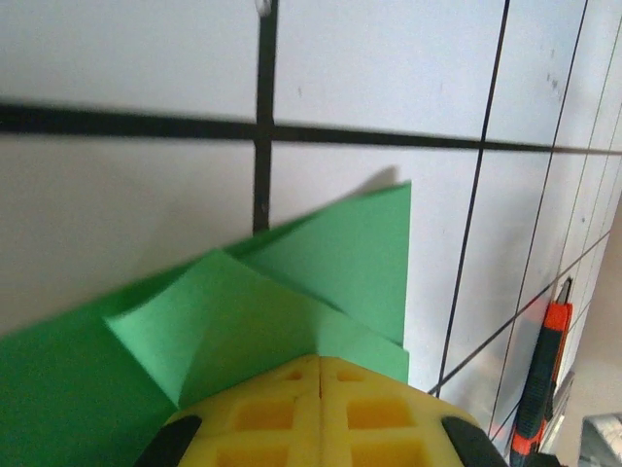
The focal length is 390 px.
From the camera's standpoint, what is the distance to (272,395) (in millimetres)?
72

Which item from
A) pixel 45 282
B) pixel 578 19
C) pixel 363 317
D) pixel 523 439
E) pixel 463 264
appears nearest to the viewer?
pixel 45 282

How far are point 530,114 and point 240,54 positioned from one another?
6.06 inches

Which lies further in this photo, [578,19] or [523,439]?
[523,439]

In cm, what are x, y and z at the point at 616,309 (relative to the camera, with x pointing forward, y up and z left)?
(55.4, -10.8, -44.7)

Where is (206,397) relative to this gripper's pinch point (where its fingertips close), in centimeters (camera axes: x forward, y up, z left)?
(-2.3, 0.4, 2.0)

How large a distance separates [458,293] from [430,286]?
28 millimetres

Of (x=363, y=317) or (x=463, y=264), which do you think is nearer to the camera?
(x=363, y=317)

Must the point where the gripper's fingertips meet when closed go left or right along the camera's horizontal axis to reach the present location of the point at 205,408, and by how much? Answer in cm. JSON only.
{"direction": "left", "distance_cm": 2.0}

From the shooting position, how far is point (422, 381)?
149mm

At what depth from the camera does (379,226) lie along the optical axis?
0.099 metres

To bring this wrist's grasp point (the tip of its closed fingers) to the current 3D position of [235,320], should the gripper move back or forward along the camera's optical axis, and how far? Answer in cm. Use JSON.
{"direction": "back", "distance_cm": 2.3}

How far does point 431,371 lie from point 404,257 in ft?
0.218

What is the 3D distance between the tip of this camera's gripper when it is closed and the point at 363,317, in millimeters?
20

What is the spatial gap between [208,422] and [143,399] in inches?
0.44

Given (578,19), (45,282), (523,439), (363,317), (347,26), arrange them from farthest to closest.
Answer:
1. (523,439)
2. (578,19)
3. (363,317)
4. (347,26)
5. (45,282)

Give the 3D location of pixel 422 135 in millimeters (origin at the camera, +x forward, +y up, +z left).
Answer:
(107, 28, -31)

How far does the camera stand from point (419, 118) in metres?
0.103

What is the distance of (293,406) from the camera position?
69 millimetres

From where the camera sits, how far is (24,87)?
0.141ft

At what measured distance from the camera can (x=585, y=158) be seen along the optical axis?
0.278 m

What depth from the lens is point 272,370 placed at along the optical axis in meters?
0.082

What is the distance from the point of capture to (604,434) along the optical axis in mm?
141

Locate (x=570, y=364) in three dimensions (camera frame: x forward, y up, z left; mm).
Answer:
(528, -178, -362)

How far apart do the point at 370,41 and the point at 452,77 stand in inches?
1.60

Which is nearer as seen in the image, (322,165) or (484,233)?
(322,165)
